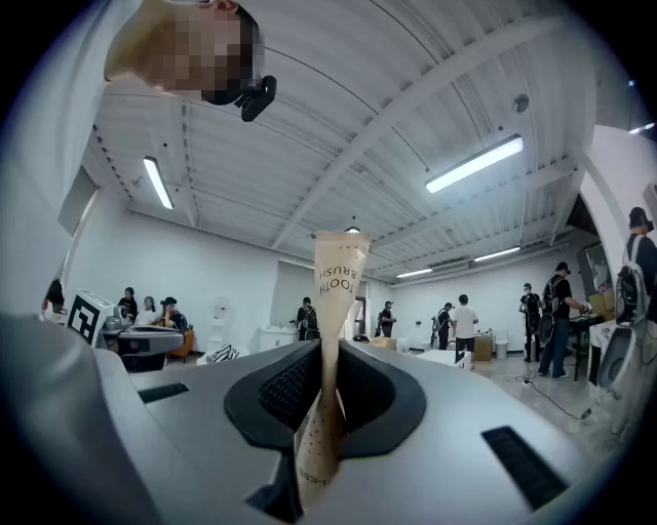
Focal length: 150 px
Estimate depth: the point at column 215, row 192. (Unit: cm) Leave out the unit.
212.7

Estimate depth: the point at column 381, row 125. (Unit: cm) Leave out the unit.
105.9

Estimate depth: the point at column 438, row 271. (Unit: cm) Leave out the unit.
407.4

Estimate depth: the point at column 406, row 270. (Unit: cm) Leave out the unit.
453.5

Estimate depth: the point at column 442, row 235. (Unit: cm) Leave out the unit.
285.2

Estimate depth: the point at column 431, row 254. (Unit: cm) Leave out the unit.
375.5

